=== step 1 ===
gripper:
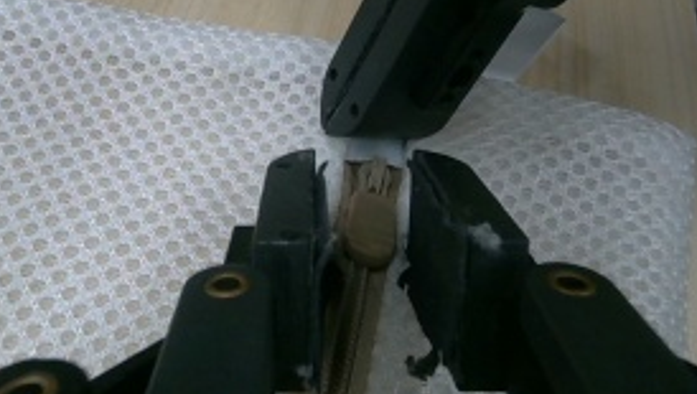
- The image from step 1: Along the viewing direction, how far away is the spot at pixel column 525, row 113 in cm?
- 12.6 centimetres
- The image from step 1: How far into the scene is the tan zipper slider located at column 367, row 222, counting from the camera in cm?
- 9.6 centimetres
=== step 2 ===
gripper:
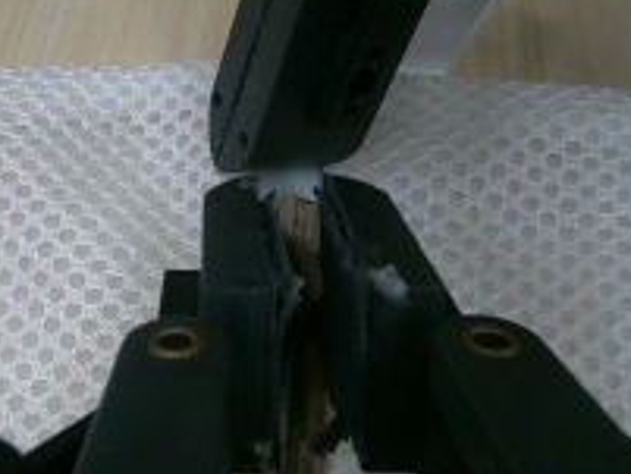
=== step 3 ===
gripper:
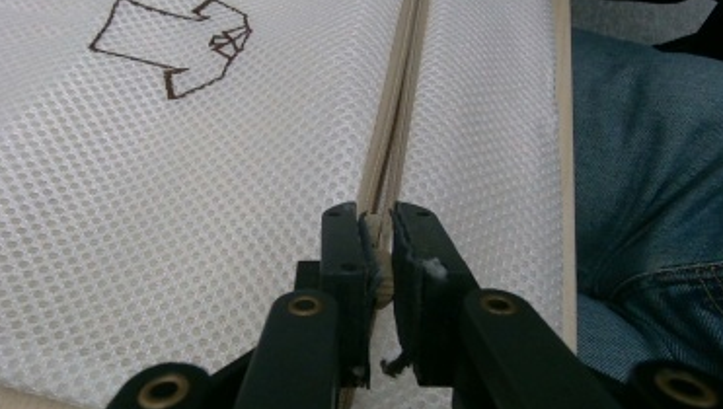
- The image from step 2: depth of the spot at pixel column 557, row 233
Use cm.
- 12.0 centimetres
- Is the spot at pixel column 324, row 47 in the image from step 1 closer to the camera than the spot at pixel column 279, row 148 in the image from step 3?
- Yep
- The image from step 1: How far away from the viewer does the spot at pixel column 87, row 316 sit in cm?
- 9.9 centimetres
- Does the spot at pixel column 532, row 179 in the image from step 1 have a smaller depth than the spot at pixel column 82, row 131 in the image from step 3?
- Yep
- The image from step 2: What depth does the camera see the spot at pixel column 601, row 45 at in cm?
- 15.4 centimetres
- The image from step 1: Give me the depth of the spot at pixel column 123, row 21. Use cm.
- 12.6 centimetres
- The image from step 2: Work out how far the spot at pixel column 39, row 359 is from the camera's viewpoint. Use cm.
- 10.7 centimetres
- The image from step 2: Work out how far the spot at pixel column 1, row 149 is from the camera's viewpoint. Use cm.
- 12.0 centimetres
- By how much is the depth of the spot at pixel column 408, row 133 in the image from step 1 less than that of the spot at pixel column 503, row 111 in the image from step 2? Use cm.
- 2.5 centimetres
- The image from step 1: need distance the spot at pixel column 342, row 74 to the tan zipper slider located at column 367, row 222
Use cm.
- 3.2 centimetres
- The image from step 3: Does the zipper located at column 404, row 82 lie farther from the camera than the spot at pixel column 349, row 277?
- Yep
